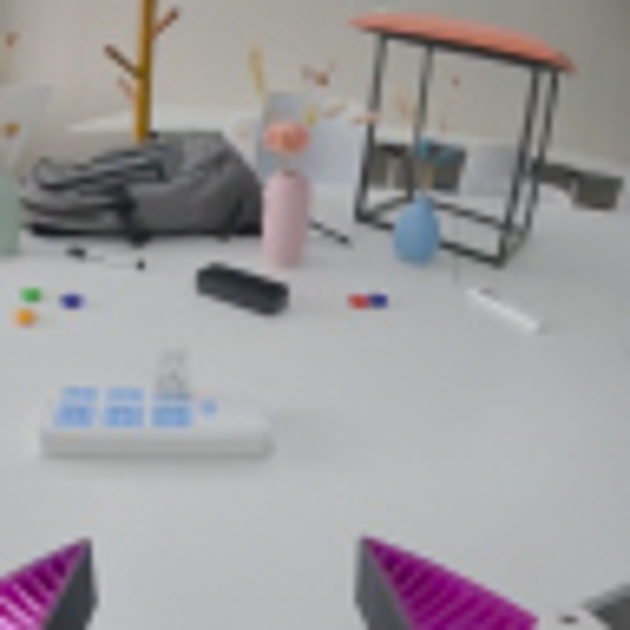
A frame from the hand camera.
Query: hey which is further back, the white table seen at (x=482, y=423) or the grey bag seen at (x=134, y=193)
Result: The grey bag.
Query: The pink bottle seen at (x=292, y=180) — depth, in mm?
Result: 923 millimeters.
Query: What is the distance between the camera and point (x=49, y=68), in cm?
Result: 259.4 centimeters.
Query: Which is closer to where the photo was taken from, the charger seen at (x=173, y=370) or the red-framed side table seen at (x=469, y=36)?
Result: The charger.
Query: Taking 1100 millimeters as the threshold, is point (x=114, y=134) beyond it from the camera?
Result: Yes.
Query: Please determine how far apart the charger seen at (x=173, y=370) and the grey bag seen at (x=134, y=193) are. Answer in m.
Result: 0.556 meters.
